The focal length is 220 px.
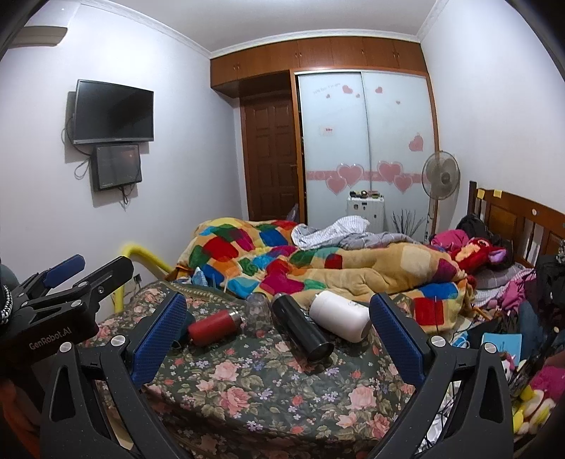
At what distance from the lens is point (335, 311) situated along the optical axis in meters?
0.434

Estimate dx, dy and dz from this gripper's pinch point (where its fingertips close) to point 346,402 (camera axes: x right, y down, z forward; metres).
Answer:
(0.125, 0.262, 0.155)

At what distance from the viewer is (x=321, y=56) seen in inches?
69.12

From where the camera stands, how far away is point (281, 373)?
0.373 meters

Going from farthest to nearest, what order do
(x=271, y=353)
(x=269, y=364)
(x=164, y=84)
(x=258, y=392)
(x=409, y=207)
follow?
(x=409, y=207)
(x=164, y=84)
(x=271, y=353)
(x=269, y=364)
(x=258, y=392)

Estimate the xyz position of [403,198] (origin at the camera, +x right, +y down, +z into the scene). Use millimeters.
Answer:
(1360, -369, 2014)

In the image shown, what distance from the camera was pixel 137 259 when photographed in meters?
1.410

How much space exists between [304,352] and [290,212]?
8.679 feet

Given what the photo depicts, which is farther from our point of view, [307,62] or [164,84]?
[307,62]

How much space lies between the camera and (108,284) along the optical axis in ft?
0.357

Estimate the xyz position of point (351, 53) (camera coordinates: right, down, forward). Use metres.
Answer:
(0.821, -1.945, 1.653)

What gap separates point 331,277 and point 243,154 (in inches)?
104.28

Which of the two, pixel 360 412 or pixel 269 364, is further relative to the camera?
pixel 269 364

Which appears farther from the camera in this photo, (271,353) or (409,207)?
(409,207)

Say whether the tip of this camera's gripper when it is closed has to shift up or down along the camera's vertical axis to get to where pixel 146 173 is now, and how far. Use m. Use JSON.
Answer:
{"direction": "up", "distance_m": 0.514}

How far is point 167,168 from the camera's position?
172.5cm

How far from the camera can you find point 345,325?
0.404m

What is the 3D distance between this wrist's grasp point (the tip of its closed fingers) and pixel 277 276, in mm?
744

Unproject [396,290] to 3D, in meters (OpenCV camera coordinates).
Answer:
(0.445, 0.207, 0.693)

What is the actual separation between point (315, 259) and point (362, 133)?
1.685 meters

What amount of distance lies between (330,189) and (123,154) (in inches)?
77.51

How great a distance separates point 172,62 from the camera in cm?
148.1

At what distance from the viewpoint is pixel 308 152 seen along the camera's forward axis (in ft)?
7.242

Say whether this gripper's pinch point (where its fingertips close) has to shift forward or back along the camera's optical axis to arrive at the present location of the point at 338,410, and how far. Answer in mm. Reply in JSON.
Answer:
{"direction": "forward", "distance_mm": 143}

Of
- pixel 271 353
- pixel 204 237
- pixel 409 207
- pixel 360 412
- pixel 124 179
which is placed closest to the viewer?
pixel 360 412

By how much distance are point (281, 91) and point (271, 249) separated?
250.4 cm

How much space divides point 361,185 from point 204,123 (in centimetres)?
188.1
